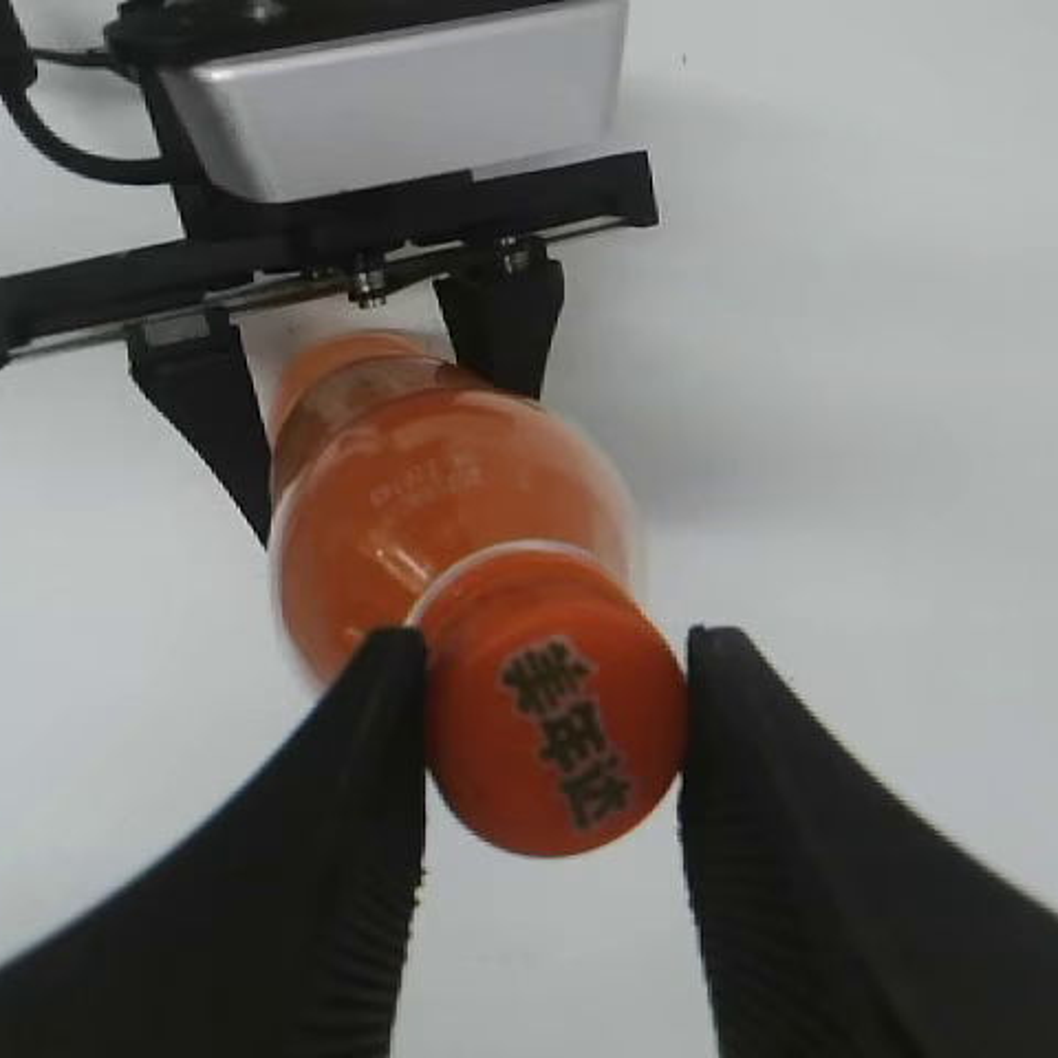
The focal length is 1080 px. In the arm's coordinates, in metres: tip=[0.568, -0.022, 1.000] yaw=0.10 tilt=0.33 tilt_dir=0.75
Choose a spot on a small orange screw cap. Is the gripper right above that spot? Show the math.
Small orange screw cap: pixel (560, 735)
Spot straight below the gripper: (559, 715)
Offset right in the image ≈ -0.003 m
Offset up in the image ≈ 0.005 m
Image right, in the arm's axes = (cos(yaw), sin(yaw)) = (cos(0.10), sin(0.10)) = (0.995, 0.100)
Image up, in the arm's axes = (-sin(yaw), cos(yaw)) = (-0.100, 0.995)
Move = offset right · image right + offset up · image up = -0.003 · (0.995, 0.100) + 0.005 · (-0.100, 0.995) = (-0.003, 0.005) m
Target = tip + move = (0.568, -0.022) + (-0.003, 0.005) = (0.565, -0.017) m
Distance to move = √((-0.003)² + 0.005²) = 0.006 m
Lined up (within 0.02 m)? 0.006 < 0.02, so yes
